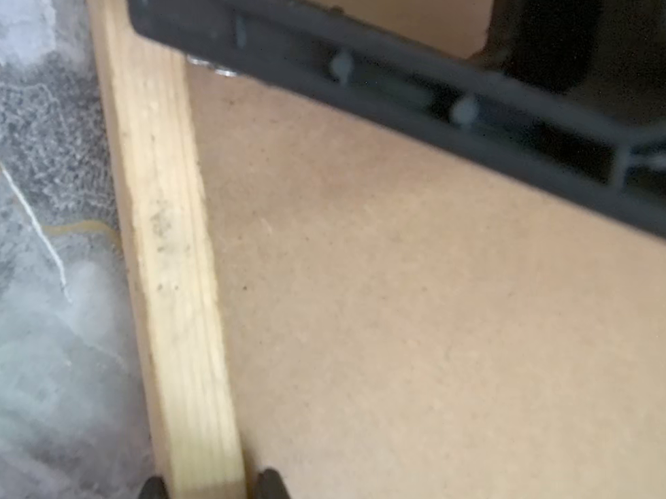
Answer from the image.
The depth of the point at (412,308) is 12 cm.
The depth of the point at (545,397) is 14 cm.
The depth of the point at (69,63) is 9 cm.
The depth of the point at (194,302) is 8 cm.
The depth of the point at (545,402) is 14 cm.
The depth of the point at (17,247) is 8 cm.
